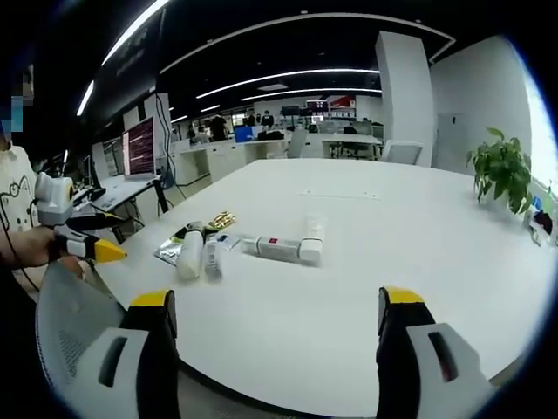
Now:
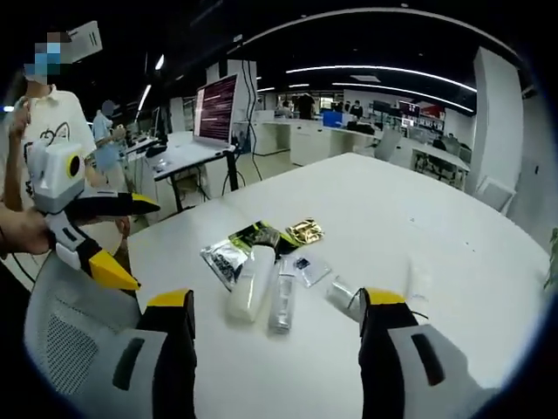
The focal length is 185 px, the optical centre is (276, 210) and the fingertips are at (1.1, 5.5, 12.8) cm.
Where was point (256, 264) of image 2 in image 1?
[189, 241]
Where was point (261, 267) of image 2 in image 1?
[193, 242]
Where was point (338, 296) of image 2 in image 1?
[250, 247]
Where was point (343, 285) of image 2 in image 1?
[250, 239]
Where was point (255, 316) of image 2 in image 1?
[198, 272]
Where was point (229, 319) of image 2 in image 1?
[182, 280]
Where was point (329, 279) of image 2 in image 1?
[242, 241]
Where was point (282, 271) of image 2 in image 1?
[208, 242]
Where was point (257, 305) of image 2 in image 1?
[197, 266]
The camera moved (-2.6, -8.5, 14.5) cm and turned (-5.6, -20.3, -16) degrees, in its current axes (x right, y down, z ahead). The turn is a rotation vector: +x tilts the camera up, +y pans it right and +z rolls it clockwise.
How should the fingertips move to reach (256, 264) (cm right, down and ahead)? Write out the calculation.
In image 1: (189, 241)
Lens distortion: small
Corrected for the turn = (189, 241) rotated by (5.6, 20.3, 16) degrees = (258, 207)
Parallax in y = 207 − 264 = -57 px
Pixels from centre = 207 − 210 = -3 px
Depth = (focal length × move down − pixels from centre × move ahead) ÷ parallax = (185 × (-8.5) − (-3) × 14.5) ÷ (-57) = (-1572.5 − (-43.5)) ÷ (-57) = -1529 ÷ (-57) = 26.8 cm
Right of the camera ≈ -3.0 cm
Down from the camera ≈ 8.1 cm
Offset = (right, down, depth) − fingertips = (-3.0, 8.1, 26.8) − (1.1, 5.5, 12.8) = (-4.1, 2.6, 14.0) cm
Would closing now pinch that exact spot? no
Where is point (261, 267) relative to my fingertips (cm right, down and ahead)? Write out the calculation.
In image 1: (193, 242)
Lens distortion: small
Corrected for the turn = (193, 242) rotated by (5.6, 20.3, 16) degrees = (261, 209)
Parallax in y = 209 − 267 = -58 px
Pixels from centre = 209 − 210 = -1 px
Depth = (focal length × move down − pixels from centre × move ahead) ÷ parallax = (185 × (-8.5) − (-1) × 14.5) ÷ (-58) = (-1572.5 − (-14.5)) ÷ (-58) = -1558 ÷ (-58) = 26.9 cm
Right of the camera ≈ -2.1 cm
Down from the camera ≈ 8.6 cm
Offset = (right, down, depth) − fingertips = (-2.1, 8.6, 26.9) − (1.1, 5.5, 12.8) = (-3.2, 3.1, 14.1) cm
Would closing now pinch that exact spot? no
